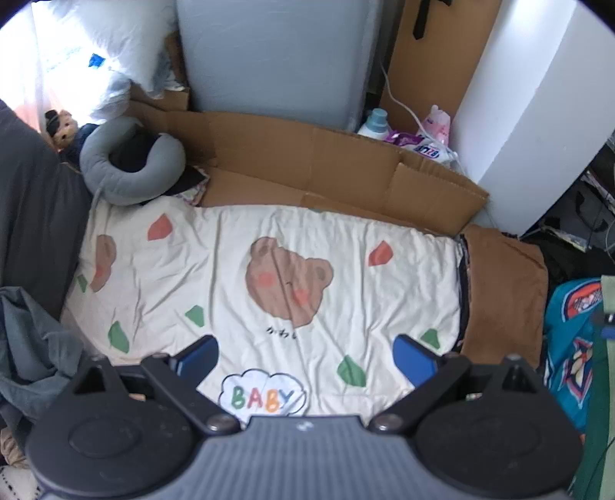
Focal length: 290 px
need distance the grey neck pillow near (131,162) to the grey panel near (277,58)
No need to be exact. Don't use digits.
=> forty-seven centimetres
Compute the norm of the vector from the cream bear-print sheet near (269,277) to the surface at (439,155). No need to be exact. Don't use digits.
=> fifty-two centimetres
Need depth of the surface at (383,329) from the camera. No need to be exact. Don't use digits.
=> sixty-two centimetres
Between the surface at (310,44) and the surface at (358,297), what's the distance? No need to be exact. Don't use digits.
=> fifty-nine centimetres
